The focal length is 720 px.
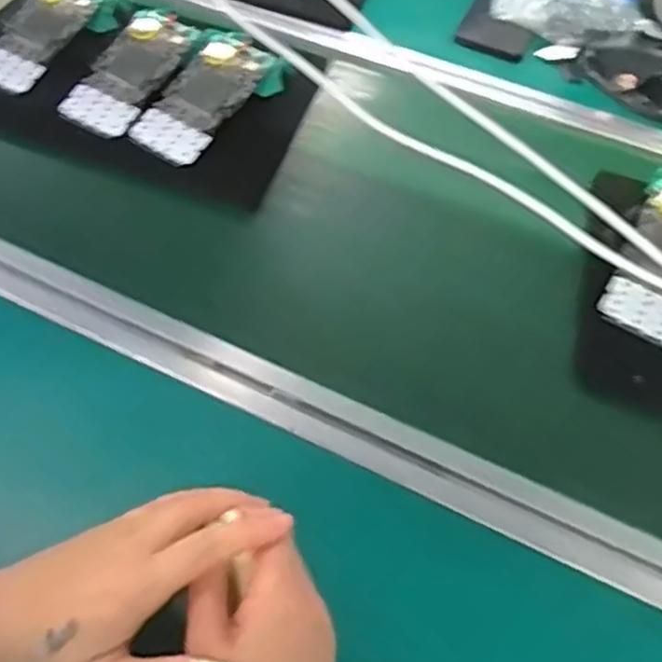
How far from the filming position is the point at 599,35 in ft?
2.69

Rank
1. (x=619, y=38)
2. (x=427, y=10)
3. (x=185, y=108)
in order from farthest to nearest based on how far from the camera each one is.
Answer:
(x=427, y=10), (x=619, y=38), (x=185, y=108)

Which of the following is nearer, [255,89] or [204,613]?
[204,613]

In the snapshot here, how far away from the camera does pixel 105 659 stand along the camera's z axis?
334 millimetres

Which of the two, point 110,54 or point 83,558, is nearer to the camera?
point 83,558

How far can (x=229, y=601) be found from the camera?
1.203 ft

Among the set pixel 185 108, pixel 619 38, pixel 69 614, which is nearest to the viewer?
pixel 69 614

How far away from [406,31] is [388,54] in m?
0.12

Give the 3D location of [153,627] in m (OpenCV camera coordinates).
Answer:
(-0.090, 0.144, 0.377)

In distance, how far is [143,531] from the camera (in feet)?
1.21

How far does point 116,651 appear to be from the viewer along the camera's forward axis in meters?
0.34

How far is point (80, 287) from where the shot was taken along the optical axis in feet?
1.65

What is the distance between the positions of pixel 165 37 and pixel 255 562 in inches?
19.39

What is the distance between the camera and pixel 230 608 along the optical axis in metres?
0.37

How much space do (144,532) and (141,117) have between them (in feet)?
1.26

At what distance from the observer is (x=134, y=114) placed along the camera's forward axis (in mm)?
610

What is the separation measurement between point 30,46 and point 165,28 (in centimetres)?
13.3

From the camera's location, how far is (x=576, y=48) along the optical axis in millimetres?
840

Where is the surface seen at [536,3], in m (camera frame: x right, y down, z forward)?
(0.230, -0.371, 0.806)

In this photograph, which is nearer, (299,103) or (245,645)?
(245,645)

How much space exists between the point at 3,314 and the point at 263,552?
0.29m

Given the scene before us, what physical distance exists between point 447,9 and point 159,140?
523mm

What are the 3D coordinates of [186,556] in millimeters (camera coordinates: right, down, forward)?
(-70, 104, 355)
